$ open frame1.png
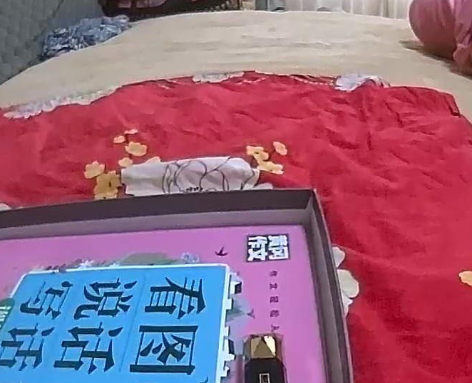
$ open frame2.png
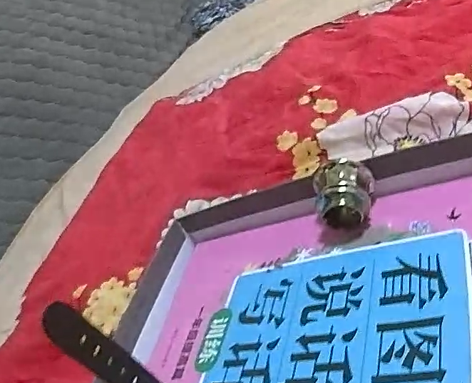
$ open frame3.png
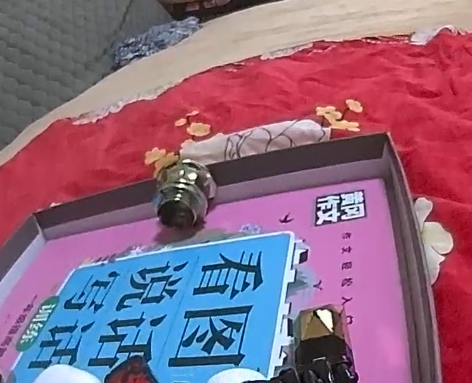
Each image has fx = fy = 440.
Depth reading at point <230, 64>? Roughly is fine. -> Approximately 731mm.
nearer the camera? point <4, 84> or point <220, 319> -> Point <220, 319> is nearer.
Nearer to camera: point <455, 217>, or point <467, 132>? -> Point <455, 217>, I think.
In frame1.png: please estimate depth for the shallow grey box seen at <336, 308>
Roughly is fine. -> The camera is 235mm from the shallow grey box seen at <336, 308>.
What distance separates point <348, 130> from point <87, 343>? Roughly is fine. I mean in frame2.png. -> Roughly 292mm in a straight line.
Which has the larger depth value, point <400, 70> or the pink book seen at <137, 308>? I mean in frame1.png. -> Point <400, 70>, by depth.
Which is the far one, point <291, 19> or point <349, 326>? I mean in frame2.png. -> Point <291, 19>, I'd say.
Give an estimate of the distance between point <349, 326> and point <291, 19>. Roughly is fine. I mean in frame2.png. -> Around 779mm, point to point.
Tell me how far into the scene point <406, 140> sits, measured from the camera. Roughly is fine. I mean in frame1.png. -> Somewhere near 491mm.
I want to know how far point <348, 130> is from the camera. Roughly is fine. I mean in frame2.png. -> Somewhere near 381mm.
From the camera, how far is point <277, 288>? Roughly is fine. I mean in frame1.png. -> Estimated at 288mm.
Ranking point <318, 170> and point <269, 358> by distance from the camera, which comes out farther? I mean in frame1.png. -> The farther one is point <318, 170>.
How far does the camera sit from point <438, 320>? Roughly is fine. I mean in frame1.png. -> Roughly 253mm.
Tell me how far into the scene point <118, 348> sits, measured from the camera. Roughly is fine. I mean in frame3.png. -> Roughly 218mm.
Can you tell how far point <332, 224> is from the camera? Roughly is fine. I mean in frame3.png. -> Estimated at 256mm.
